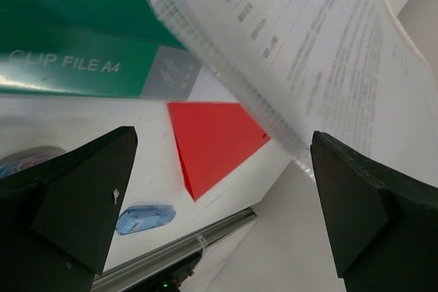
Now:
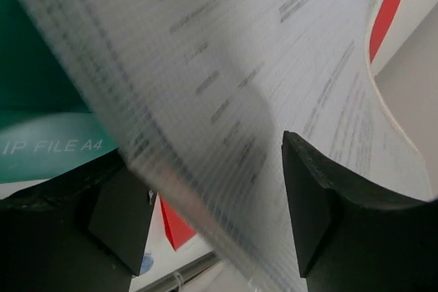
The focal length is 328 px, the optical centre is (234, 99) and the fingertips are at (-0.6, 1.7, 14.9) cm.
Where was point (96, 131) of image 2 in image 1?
[114, 53]
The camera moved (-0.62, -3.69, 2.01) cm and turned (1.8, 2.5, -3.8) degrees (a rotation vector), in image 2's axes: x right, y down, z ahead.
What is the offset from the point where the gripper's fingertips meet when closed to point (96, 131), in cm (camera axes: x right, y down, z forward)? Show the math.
In image 1: (114, 53)
Lens distortion: small
Without the rotation = (114, 53) rotated by (-1.8, -2.5, 3.8) degrees = (101, 54)
Parallax in y = 54 − 131 = -77 px
Pixels from centre = 54 − 99 = -45 px
Depth = (focal length × move down − pixels from centre × move ahead) / parallax = (328 × (-3.69) − (-45) × 2.01) / (-77) = (-1210.32 − (-90.45)) / (-77) = -1119.87 / (-77) = 14.5 cm
Right of the camera = (x − centre x) × depth / focal length = (96 − 234) × 14.5 / 328 = -6.1 cm
Down from the camera = (y − centre y) × depth / focal length = (131 − 99) × 14.5 / 328 = 1.4 cm
From the fingertips = (right, down, depth) − fingertips = (-6.1, 1.4, 14.5) − (-0.6, 1.7, 14.9) = (-5.5, -0.3, -0.4) cm
Between the fingers? no
